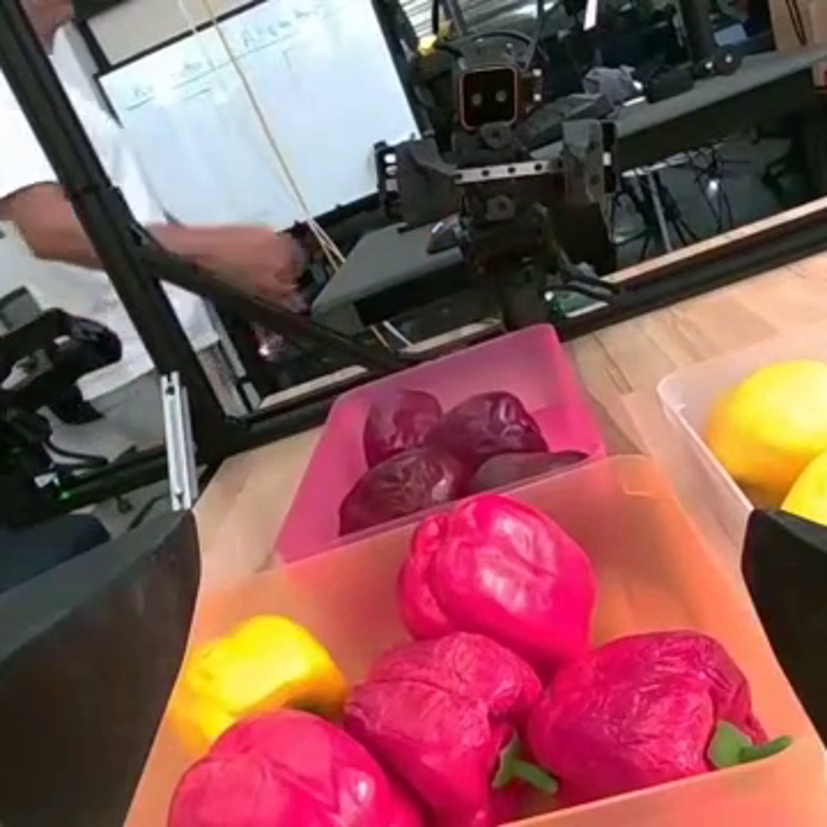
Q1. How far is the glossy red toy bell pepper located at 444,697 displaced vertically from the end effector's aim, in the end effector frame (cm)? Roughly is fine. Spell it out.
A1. down: thirteen centimetres

